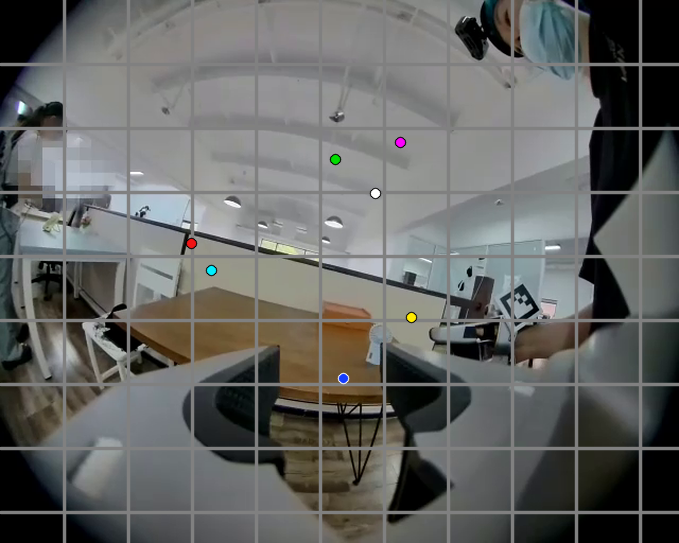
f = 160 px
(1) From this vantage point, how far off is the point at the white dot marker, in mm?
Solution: 4412 mm
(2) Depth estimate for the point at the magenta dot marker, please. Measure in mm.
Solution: 2628 mm
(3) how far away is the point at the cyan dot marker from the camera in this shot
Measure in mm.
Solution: 780 mm
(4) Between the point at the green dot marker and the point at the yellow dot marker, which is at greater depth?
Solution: the point at the green dot marker
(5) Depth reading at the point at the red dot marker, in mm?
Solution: 752 mm
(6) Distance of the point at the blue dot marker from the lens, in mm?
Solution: 361 mm
